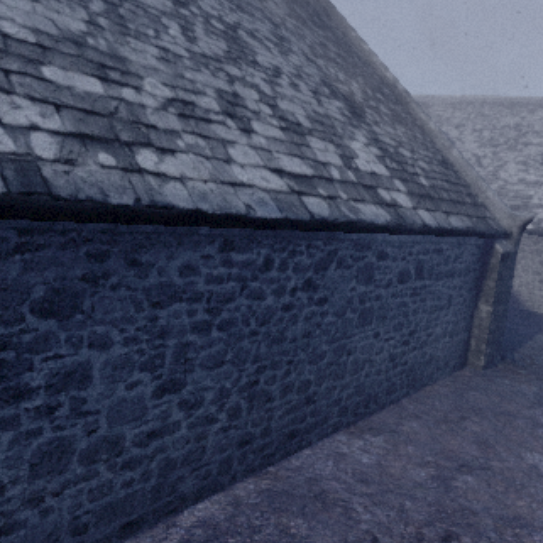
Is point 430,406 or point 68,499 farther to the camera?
point 430,406

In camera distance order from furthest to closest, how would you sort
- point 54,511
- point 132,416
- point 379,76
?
point 379,76 > point 132,416 > point 54,511

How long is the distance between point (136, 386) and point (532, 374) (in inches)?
376

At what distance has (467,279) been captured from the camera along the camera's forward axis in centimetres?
1052

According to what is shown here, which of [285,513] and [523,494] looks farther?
[523,494]

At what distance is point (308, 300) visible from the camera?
6.34 metres

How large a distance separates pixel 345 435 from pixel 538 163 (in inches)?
726

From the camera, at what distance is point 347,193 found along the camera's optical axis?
22.4ft

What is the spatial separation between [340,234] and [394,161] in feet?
10.3

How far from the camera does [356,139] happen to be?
8443 millimetres

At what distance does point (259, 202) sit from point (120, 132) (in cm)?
144

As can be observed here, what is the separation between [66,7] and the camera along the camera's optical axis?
16.4ft

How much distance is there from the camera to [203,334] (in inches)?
201

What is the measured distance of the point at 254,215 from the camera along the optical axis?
16.4 feet

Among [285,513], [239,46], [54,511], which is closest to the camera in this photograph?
[54,511]

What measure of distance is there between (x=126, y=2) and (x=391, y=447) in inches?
251

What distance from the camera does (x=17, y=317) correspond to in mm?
3698

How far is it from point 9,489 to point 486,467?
18.3ft

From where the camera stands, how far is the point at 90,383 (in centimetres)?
426

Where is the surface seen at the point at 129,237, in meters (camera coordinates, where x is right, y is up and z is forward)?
(-1.10, 0.29, 4.24)

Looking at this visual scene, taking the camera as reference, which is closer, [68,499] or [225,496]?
[68,499]

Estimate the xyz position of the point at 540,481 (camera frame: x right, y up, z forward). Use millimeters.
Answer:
(3336, -2548, 6903)

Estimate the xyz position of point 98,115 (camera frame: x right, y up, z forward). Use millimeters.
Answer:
(-1404, 1289, 4347)
